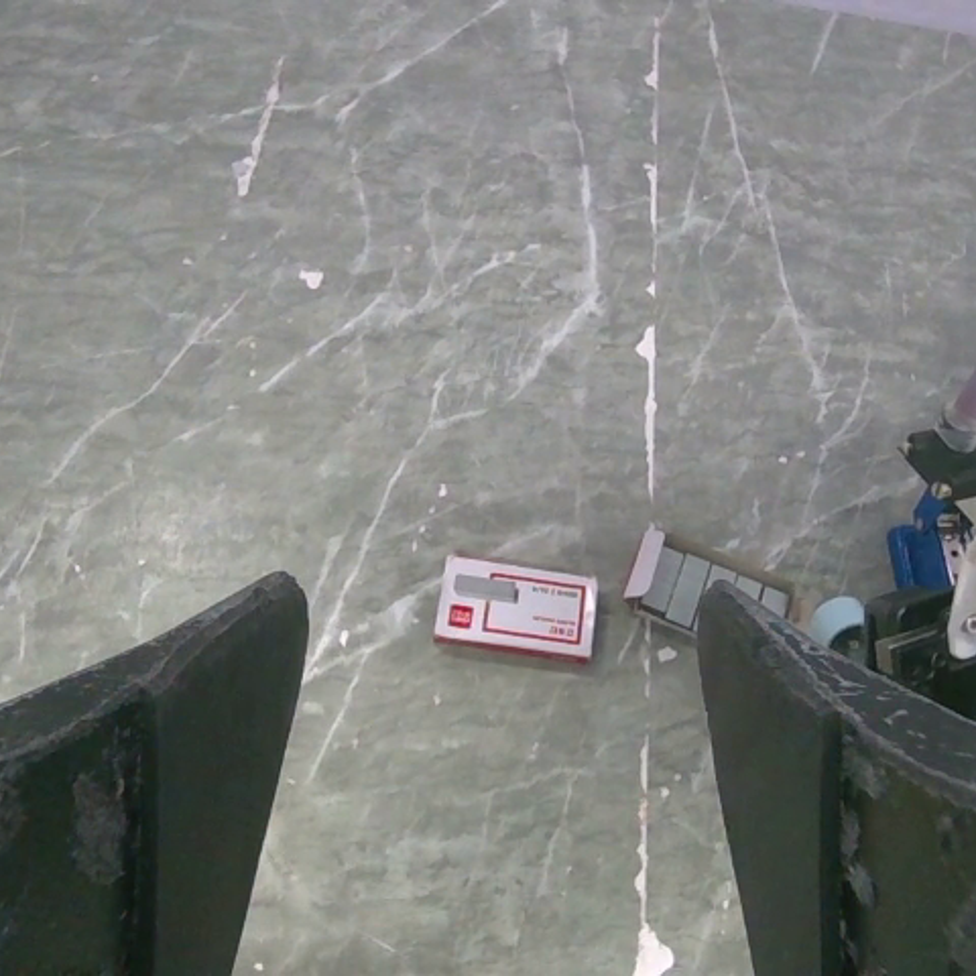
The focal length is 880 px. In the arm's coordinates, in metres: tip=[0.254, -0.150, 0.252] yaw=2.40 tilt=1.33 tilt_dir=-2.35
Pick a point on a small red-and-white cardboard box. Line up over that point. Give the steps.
Small red-and-white cardboard box: pixel (515, 608)
Spot straight below the gripper: (426, 778)
Error right in the image ≈ 0.034 m
Error up in the image ≈ 0.070 m
Image right, in the arm's axes = (cos(yaw), sin(yaw)) = (cos(2.40), sin(2.40)) = (-0.737, 0.675)
Image up, in the arm's axes = (-sin(yaw), cos(yaw)) = (-0.675, -0.737)
Move = error right × image right + error up × image up = 0.034 × (-0.737, 0.675) + 0.070 × (-0.675, -0.737) = (-0.072, -0.029) m
Target = tip + move = (0.254, -0.150) + (-0.072, -0.029) = (0.182, -0.179) m
Distance to move = √((-0.072)² + (-0.029)²) = 0.078 m
Lined up already (within 0.02 m)? 0.078 ≥ 0.02, so no
